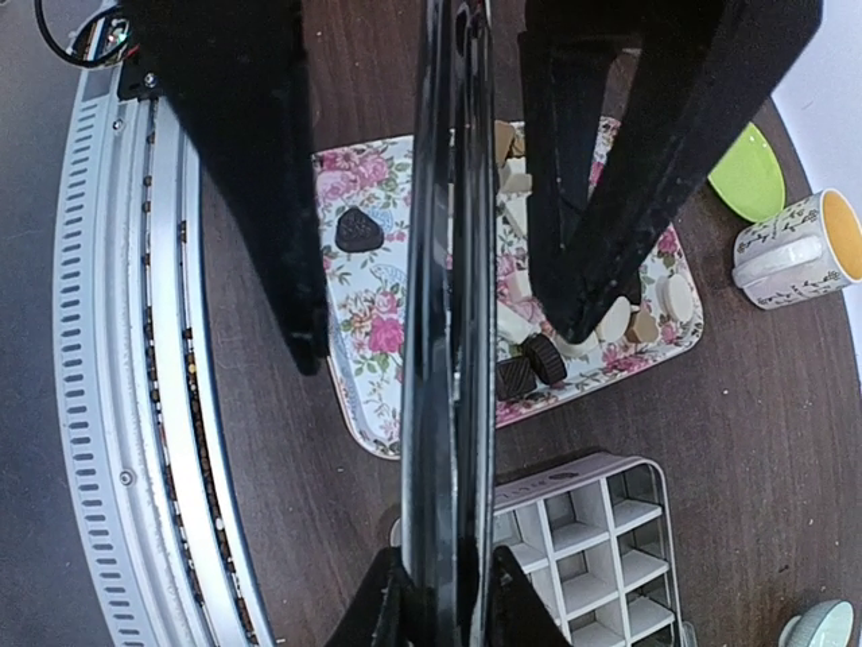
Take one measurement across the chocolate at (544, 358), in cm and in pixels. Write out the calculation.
Actual size ≈ 3.5 cm
Opposite edges: (532, 337), (558, 381)
Size in the image = √((558 − 532)² + (381 − 337)²) = 51 px
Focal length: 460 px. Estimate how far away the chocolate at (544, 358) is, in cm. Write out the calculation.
Depth = focal length × actual size / size in the image = 460 × 3.5 / 51 = 31.6 cm
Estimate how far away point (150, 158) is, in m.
0.299
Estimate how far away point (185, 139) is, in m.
0.307
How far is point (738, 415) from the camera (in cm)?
35.9
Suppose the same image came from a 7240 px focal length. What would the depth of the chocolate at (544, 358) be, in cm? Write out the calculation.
Depth = focal length × actual size / size in the image = 7240 × 3.5 / 51 = 496.9 cm
